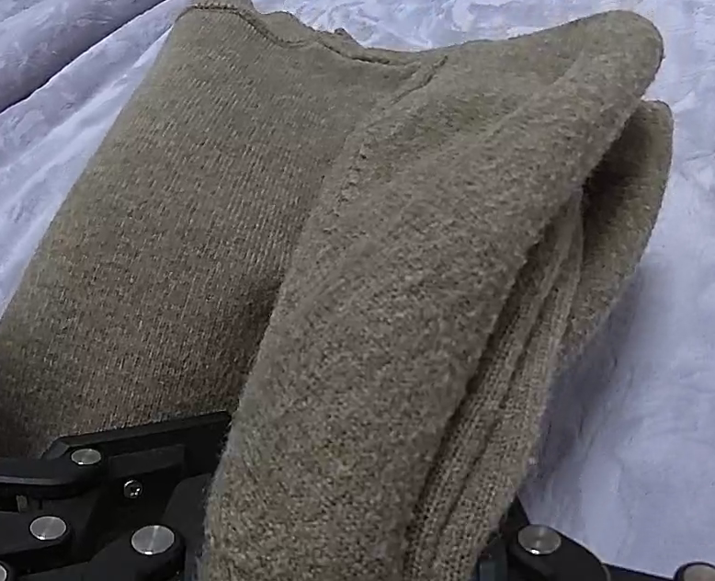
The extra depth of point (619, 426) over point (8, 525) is 0.102 meters.
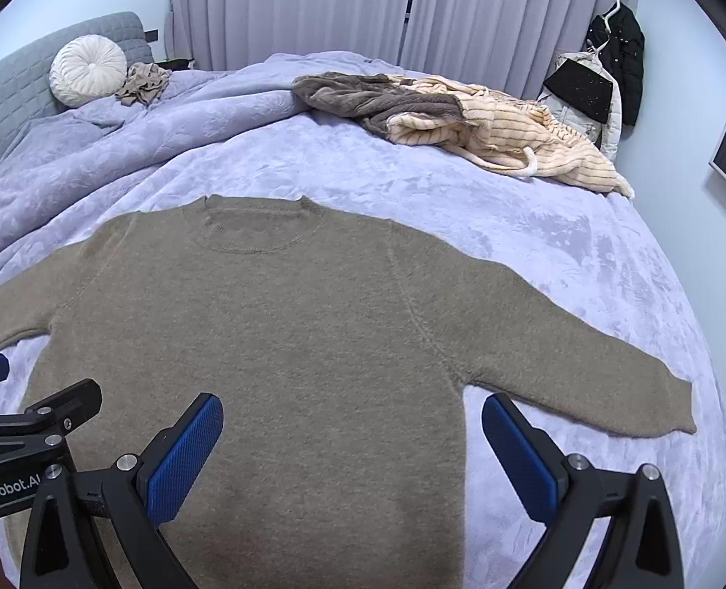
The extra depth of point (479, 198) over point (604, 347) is 0.131 meters.
